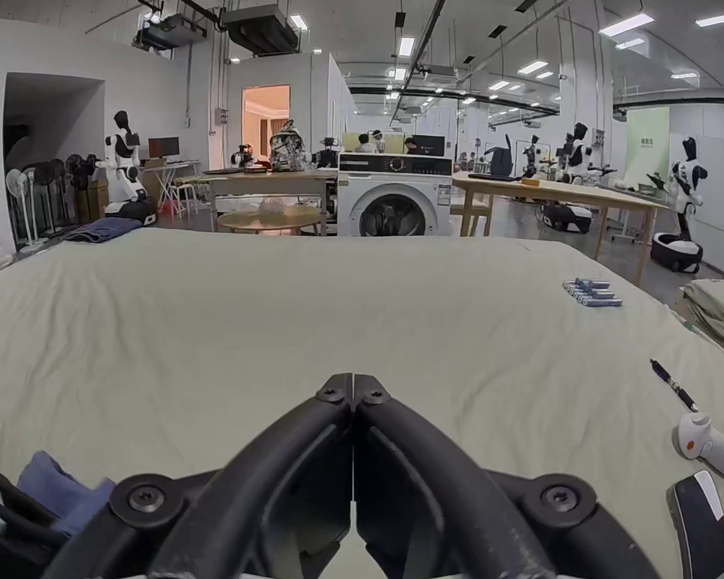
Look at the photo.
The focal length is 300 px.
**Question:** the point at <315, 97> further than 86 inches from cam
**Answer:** Yes

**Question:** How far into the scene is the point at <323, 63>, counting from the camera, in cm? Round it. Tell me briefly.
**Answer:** In camera coordinates, the point at <323, 63> has a depth of 507 centimetres.

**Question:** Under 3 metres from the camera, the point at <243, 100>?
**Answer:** No

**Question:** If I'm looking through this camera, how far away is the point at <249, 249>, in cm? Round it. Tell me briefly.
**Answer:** The distance from the camera to the point at <249, 249> is 87 centimetres.

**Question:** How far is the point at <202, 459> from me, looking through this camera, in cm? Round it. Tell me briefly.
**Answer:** Looking through the camera, the point at <202, 459> is about 27 centimetres away.

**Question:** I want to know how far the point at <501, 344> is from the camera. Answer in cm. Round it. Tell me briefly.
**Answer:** The point at <501, 344> lies at roughly 47 centimetres from the camera.

